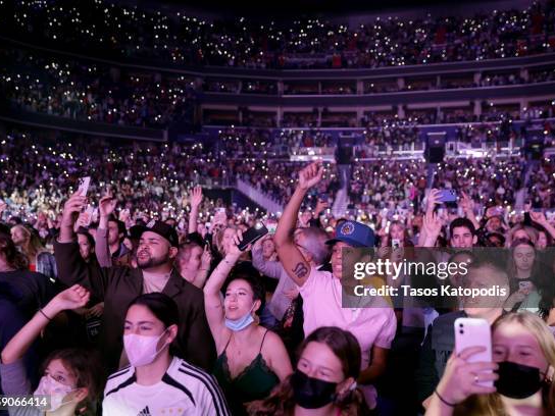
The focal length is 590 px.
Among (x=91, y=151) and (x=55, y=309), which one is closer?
(x=55, y=309)

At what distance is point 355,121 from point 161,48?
47.0ft

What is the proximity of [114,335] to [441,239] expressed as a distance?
14.1ft

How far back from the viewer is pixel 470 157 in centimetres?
3323

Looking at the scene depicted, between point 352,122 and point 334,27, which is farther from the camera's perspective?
point 334,27

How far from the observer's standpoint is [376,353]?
3531mm

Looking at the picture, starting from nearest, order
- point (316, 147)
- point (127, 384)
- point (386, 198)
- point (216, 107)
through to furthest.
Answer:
point (127, 384)
point (386, 198)
point (316, 147)
point (216, 107)

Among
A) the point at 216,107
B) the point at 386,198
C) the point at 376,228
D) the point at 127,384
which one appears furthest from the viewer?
the point at 216,107

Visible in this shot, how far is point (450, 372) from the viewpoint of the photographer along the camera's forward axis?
6.30ft

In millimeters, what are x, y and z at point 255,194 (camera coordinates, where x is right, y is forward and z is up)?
(-1076, 29174, 677)

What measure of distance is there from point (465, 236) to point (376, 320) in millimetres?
1902

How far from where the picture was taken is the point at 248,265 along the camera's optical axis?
16.3ft

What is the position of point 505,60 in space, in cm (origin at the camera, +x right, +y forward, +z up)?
(1549, 4010, 1001)

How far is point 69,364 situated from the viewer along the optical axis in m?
3.03

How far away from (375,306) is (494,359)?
4.68 feet

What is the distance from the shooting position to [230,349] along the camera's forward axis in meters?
3.51

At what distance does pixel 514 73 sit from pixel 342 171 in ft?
55.8

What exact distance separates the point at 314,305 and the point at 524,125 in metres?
35.0

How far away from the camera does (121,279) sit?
13.6 ft

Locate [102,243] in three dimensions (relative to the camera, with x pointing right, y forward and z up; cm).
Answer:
(-154, 524, -31)

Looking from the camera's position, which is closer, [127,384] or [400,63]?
[127,384]

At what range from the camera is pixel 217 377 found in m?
3.42

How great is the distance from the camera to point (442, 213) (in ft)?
33.3
